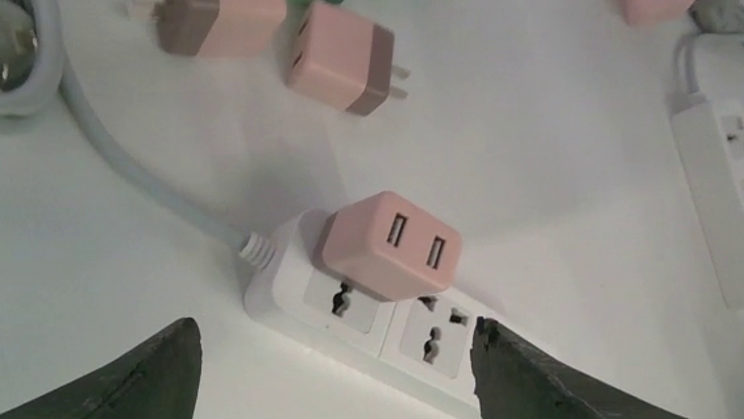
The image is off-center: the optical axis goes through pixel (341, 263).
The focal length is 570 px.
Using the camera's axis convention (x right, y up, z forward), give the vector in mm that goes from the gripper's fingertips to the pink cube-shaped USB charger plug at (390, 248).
(19, 23, 48)
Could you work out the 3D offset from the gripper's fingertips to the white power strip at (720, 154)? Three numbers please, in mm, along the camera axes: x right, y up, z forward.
(283, 98, 266)
